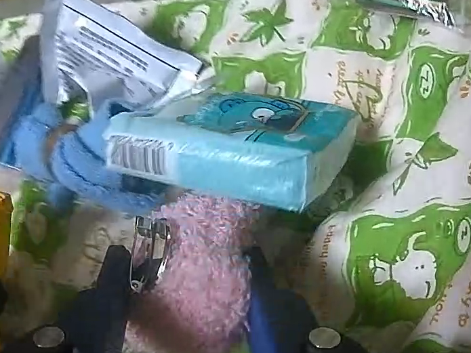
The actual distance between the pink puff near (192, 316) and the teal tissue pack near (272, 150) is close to 5 cm.
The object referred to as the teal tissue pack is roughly 8 cm long.
